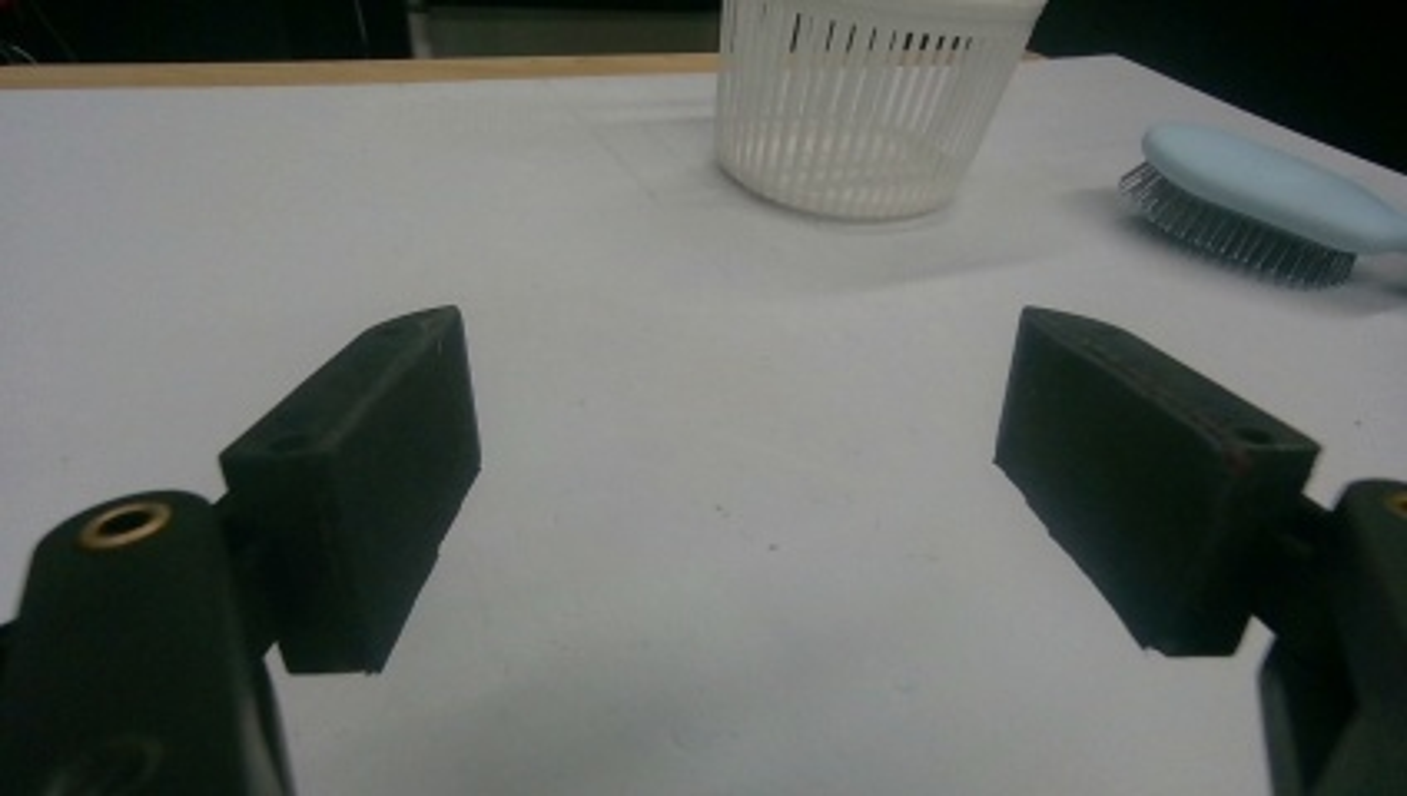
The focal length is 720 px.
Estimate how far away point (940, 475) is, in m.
0.209
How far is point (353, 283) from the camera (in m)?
0.238
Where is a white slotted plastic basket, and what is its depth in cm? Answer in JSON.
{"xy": [861, 81], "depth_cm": 27.9}
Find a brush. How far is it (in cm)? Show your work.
Pixel: (1242, 200)
Opposite edges: (1241, 265), (1288, 156)
Size in pixels = sqrt((1288 - 1241)^2 + (265 - 156)^2) = 119 px
Real size ≈ 5.3 cm
Distance from the camera = focal length * real size / size in pixels = 720 * 5.3 / 119 = 32.1 cm
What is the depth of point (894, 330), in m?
0.264
